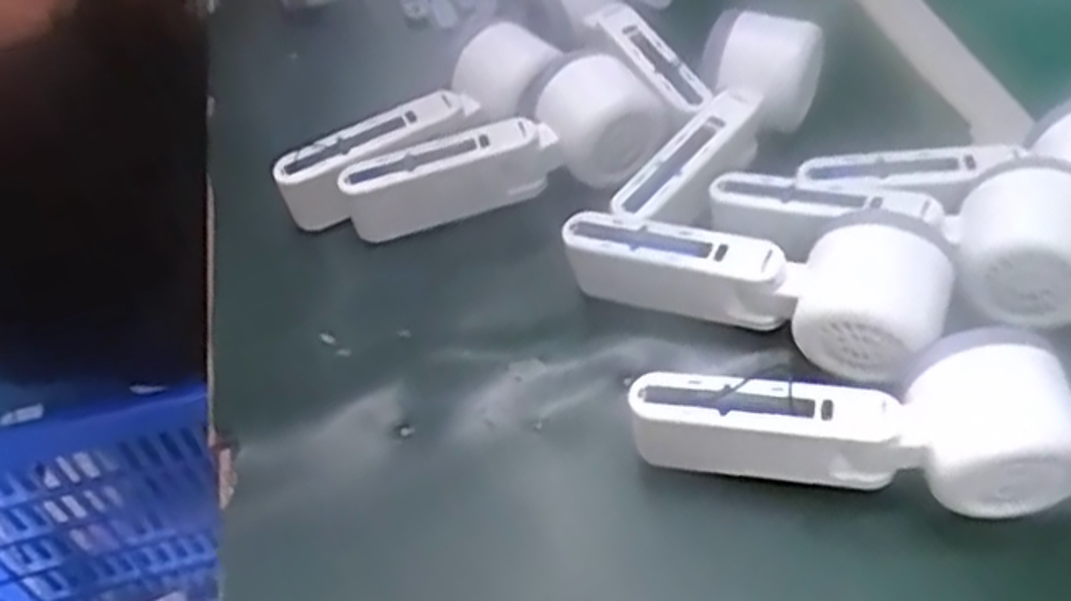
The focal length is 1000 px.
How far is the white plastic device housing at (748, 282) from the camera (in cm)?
44.6
